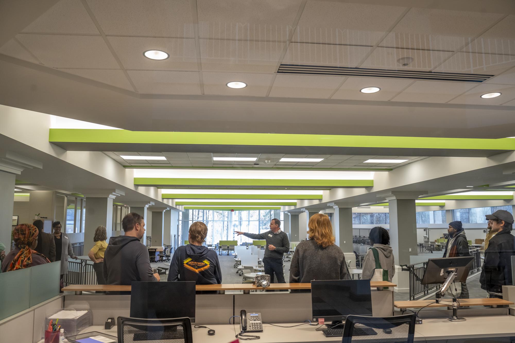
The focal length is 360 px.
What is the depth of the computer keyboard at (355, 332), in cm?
243.4
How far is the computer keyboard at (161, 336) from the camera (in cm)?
241.0
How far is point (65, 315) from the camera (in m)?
3.162
